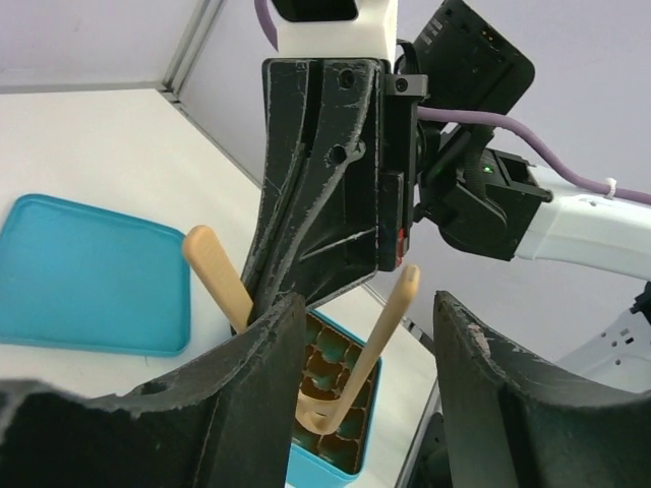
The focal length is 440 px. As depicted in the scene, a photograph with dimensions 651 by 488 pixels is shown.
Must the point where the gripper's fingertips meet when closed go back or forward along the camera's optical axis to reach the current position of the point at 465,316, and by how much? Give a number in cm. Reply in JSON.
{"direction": "back", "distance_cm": 3.8}

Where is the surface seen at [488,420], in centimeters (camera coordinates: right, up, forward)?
(2.8, -3.1, 7.3)

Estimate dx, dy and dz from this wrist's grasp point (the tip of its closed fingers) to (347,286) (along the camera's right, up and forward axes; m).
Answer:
(-0.004, -0.001, 0.058)

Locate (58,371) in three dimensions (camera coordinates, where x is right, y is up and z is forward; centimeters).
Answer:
(-23.7, -11.4, 41.8)

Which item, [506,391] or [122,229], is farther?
[122,229]

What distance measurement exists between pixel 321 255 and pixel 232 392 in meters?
0.127

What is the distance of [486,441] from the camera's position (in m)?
0.075

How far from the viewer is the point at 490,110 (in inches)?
10.11

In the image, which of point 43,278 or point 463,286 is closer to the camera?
point 43,278

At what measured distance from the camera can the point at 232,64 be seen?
827mm

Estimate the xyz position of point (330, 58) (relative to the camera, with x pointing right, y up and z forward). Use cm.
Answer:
(0.3, 8.5, 20.2)

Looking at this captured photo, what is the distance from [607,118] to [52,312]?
71.7 cm

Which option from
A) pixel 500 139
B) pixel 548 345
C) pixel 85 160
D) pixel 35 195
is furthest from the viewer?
pixel 548 345

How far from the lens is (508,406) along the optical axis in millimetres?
63

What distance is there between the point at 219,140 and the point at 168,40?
0.630 feet

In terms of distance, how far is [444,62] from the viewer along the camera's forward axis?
9.66 inches

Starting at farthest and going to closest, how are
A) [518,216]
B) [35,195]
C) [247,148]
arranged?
[247,148]
[35,195]
[518,216]

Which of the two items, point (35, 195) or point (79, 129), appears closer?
point (35, 195)

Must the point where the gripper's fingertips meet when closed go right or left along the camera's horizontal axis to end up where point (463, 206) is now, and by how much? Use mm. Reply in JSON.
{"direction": "right", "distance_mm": 74}

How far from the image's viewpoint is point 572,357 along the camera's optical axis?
433 mm

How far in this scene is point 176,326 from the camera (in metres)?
0.510

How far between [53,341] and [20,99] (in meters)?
0.367

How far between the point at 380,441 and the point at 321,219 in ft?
1.495

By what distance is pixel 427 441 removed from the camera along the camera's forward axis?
0.577 m

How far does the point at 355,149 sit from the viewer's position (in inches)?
7.39

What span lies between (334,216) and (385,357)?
1.672 feet

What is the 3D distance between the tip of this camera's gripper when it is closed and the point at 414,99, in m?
0.101
